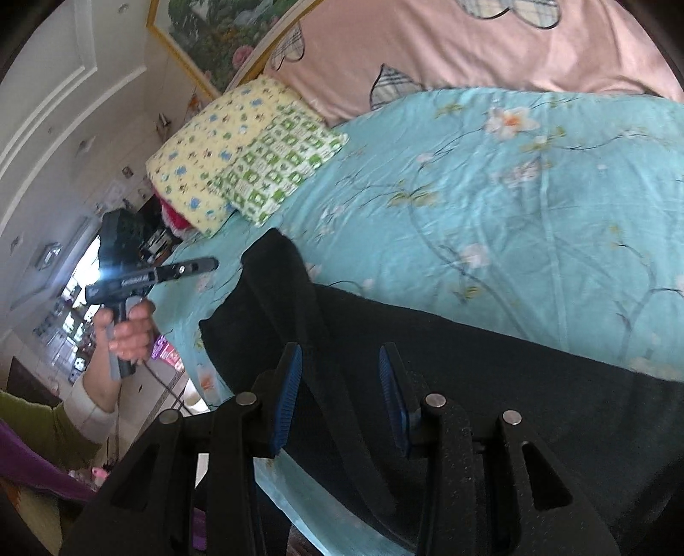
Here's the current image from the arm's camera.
Operator: From the camera, how far is the spot at <172, 242>?
Robot: The spot at <172, 242> has a depth from the camera of 2.414 m.
Operator: Camera-to-spot at <334, 101> range?
Robot: The distance between the lens and the spot at <334, 101> is 0.615 m.
Operator: The spot at <209, 125> is how far from the camera?
Robot: Seen from the camera, the spot at <209, 125> lies at a depth of 0.629 m.
Operator: Can you tell how far the spot at <268, 161> is from the camera?
Robot: In camera coordinates, the spot at <268, 161> has a depth of 0.616 m.
Operator: distance from camera to the spot at <241, 216>?
Robot: The camera sees the spot at <241, 216> at a depth of 0.735 m.
